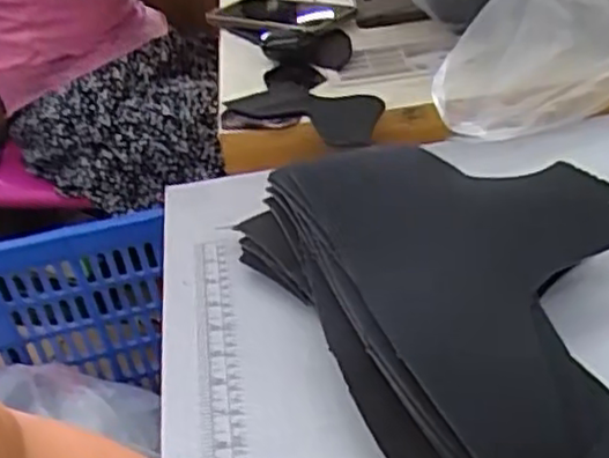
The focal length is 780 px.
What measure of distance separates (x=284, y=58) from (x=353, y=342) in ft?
1.36

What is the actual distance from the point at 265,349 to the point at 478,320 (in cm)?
14.1

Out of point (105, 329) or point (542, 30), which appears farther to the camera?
point (105, 329)

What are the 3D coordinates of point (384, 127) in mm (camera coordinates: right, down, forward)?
(72, -90, 701)

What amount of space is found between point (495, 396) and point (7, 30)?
95.5 cm

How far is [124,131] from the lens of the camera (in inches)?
44.86

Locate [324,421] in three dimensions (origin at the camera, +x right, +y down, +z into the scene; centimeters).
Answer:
(1.1, 11.0, 44.1)

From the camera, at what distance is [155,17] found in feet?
4.11

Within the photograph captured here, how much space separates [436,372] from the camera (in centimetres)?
40.8

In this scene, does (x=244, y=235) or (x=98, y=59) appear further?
(x=98, y=59)

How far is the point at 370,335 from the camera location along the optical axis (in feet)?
1.42

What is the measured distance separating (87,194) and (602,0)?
0.78m

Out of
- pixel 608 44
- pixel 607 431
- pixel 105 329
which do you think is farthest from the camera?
pixel 105 329

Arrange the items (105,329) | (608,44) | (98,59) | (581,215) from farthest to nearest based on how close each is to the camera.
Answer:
(98,59) → (105,329) → (608,44) → (581,215)

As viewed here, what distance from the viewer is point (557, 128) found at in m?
0.66

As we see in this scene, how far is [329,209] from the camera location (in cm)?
53.5

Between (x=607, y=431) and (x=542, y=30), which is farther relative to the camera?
(x=542, y=30)

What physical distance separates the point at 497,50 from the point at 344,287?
1.085ft

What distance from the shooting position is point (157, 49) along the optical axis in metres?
1.16

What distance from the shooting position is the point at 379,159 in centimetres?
57.8

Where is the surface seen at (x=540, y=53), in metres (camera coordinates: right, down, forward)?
(0.208, -0.154, 0.685)

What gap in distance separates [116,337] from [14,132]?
1.296 ft

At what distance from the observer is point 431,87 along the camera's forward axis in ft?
2.26
